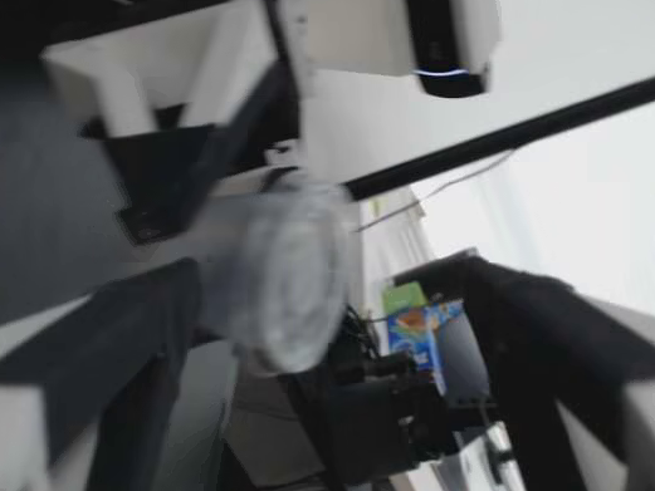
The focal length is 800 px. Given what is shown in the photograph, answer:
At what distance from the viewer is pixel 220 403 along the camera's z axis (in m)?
0.61

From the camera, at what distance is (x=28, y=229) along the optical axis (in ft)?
1.44

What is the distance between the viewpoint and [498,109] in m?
0.94

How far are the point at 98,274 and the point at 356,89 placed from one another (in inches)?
17.36

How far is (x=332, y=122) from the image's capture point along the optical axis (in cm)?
87.1

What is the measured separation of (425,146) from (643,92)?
23.4 centimetres

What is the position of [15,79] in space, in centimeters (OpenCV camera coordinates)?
(-18.4, -9.8, 47.7)

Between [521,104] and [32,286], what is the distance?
2.195 feet

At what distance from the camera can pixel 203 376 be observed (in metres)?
0.59

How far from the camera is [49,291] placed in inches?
17.34

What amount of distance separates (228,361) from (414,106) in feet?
1.22

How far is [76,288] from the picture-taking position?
18.39 inches

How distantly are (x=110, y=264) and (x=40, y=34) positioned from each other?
158mm

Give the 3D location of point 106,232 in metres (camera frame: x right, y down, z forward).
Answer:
(-0.143, -0.008, 0.524)

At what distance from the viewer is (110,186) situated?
0.55 m

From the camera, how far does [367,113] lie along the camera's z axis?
86.6cm

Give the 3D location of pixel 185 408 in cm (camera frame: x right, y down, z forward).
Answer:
(-9.6, 11.1, 55.0)
